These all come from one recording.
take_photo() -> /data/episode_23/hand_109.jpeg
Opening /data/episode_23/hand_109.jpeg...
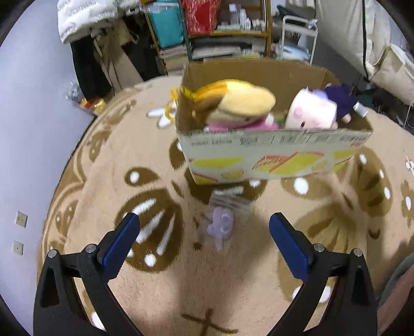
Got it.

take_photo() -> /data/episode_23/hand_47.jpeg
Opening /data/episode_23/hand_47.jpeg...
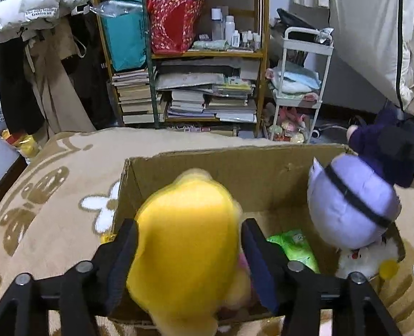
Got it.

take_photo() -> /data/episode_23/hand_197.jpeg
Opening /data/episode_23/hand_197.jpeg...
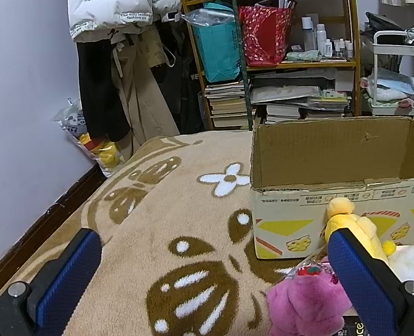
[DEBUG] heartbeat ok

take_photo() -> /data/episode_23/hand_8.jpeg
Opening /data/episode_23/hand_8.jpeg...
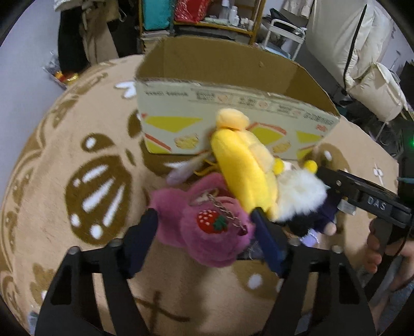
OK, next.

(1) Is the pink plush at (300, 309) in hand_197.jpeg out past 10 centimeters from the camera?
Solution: yep
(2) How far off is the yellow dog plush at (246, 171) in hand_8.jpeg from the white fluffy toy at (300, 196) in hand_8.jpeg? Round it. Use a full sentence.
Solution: In the real scene, the white fluffy toy at (300, 196) in hand_8.jpeg and the yellow dog plush at (246, 171) in hand_8.jpeg are separated by 6 centimeters, point to point.
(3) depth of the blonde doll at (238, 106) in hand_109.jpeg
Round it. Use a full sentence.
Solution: The z-distance from the camera to the blonde doll at (238, 106) in hand_109.jpeg is 15 centimeters.
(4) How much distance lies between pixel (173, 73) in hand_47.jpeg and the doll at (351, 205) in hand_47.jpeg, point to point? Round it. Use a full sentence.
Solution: Going straight from pixel (173, 73) in hand_47.jpeg to the doll at (351, 205) in hand_47.jpeg covers 98 centimeters.
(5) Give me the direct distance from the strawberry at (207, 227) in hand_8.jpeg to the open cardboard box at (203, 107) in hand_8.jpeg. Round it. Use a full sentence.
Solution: Measured point to point, the strawberry at (207, 227) in hand_8.jpeg and the open cardboard box at (203, 107) in hand_8.jpeg are 10 centimeters apart.
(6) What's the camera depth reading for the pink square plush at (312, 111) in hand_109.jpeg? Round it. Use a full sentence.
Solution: The distance from the camera to the pink square plush at (312, 111) in hand_109.jpeg comes out to 13 centimeters.
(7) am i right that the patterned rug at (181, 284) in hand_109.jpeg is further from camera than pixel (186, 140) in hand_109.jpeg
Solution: yep
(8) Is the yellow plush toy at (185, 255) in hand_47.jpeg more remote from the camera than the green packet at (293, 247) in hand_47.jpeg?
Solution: nope
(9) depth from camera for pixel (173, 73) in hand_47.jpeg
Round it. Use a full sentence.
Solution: Pixel (173, 73) in hand_47.jpeg appears at a camera distance of 95 centimeters.
